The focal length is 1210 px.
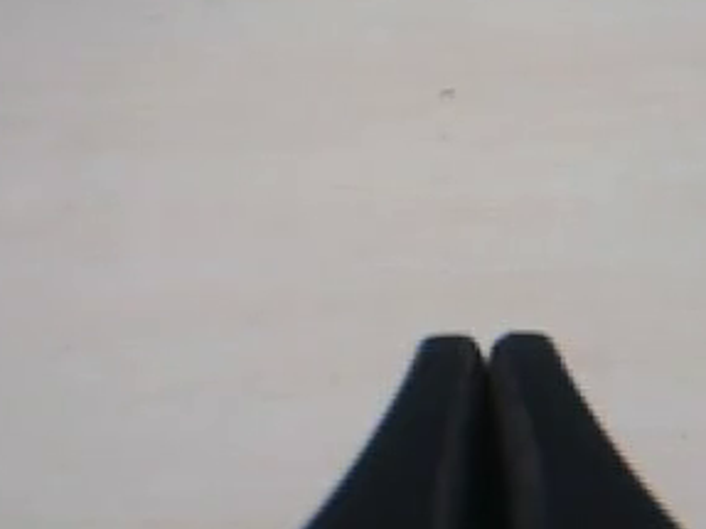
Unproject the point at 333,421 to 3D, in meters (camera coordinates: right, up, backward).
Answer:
(-0.006, -0.048, -0.390)

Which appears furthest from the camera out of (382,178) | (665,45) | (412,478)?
(665,45)

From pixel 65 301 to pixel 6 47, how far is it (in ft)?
0.709

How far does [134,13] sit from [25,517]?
12.92 inches

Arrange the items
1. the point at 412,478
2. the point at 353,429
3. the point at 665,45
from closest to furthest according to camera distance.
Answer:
the point at 412,478 < the point at 353,429 < the point at 665,45

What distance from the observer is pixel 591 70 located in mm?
543

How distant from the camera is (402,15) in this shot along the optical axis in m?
0.605

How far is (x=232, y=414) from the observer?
399mm

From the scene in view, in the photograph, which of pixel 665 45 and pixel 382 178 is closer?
pixel 382 178

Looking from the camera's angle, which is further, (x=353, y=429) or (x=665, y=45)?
(x=665, y=45)

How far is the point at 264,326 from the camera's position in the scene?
1.413 feet

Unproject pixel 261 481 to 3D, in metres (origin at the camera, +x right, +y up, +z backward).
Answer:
(-0.026, -0.063, -0.376)

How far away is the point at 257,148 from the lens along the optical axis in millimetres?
520

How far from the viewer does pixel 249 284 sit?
0.448 metres

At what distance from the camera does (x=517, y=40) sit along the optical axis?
22.51 inches

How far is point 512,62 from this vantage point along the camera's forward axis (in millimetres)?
556

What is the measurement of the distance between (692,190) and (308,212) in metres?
0.150

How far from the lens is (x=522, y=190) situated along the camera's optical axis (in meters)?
0.474

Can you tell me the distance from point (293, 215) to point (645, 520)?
398mm

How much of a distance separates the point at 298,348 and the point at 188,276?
0.060 meters

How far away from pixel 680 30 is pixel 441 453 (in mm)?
507

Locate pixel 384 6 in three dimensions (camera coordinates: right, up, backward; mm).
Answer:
(16, 132, -613)
